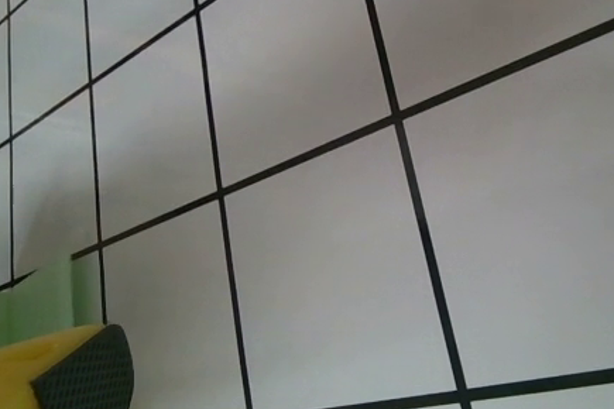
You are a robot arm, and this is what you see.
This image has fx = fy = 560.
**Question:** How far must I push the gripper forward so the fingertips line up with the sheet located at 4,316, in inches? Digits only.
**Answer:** 7.7

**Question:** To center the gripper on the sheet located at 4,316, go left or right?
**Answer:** left

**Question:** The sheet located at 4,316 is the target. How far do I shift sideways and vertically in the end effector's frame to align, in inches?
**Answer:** left 9.4, down 7.1

